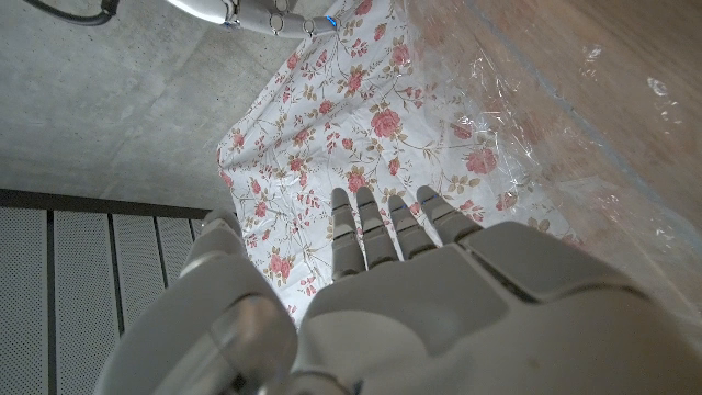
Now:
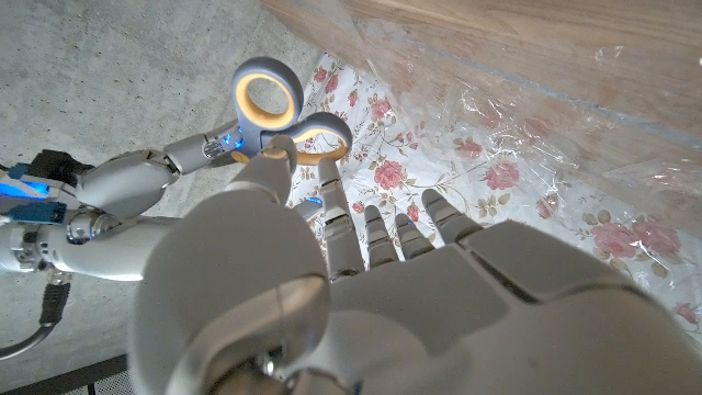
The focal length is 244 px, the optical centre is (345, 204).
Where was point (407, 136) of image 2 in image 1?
[416, 92]
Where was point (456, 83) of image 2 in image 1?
[475, 49]
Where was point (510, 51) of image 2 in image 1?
[526, 23]
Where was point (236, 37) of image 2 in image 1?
out of view
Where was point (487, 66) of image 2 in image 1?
[504, 36]
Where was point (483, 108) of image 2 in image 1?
[488, 83]
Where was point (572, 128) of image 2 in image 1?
[548, 128]
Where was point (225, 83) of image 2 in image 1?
out of view
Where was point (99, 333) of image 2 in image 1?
[65, 166]
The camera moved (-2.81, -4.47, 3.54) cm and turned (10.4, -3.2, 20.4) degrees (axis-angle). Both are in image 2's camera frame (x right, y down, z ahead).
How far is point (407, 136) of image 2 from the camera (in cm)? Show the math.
Same point in image 1: (416, 92)
Lens distortion: small, but non-square pixels can throw off triangulation
Estimated depth ≈ 68.2 cm
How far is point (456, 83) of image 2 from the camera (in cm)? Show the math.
Same point in image 1: (475, 49)
Lens distortion: small, but non-square pixels can throw off triangulation
Estimated depth ≈ 41.0 cm
